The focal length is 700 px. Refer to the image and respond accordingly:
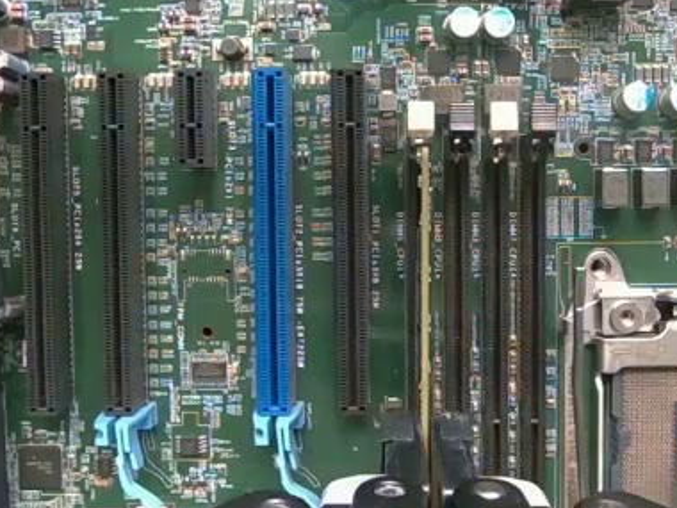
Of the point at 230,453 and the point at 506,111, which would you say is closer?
the point at 506,111

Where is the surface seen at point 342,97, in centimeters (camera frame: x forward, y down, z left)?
(17.9, -4.1, -0.1)

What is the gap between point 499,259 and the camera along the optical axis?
18.7 centimetres

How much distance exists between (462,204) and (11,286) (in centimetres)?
12.5

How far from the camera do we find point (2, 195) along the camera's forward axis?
0.196 m

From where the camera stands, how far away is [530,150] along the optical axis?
0.593 ft

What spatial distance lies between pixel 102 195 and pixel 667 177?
150 mm

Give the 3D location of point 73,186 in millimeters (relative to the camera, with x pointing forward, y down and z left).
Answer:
(194, -19, 72)

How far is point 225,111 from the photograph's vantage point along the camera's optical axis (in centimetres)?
19.0

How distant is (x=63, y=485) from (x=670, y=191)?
0.184 m

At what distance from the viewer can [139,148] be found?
192 millimetres

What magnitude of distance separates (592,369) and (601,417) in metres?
0.013

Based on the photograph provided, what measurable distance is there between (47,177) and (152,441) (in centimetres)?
7.7

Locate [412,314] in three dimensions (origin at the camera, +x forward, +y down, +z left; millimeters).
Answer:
(191, 16, -20)

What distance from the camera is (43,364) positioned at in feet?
0.639

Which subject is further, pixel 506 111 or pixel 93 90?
pixel 93 90

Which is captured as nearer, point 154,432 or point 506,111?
point 506,111

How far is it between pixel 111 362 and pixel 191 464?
3.6 centimetres

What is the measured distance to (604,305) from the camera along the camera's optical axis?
0.603 ft

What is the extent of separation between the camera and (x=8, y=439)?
203 millimetres

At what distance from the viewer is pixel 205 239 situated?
194 mm
